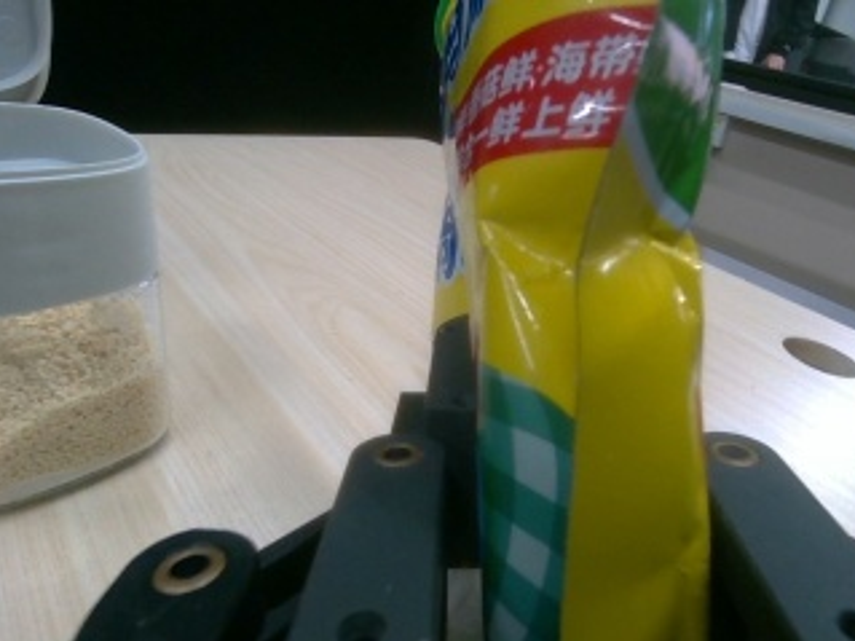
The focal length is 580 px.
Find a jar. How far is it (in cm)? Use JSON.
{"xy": [36, 355], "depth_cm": 16.2}
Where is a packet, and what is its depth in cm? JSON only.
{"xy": [593, 355], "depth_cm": 5.6}
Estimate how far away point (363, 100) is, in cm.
86.9
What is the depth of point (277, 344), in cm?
28.1
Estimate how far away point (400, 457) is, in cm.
7.8
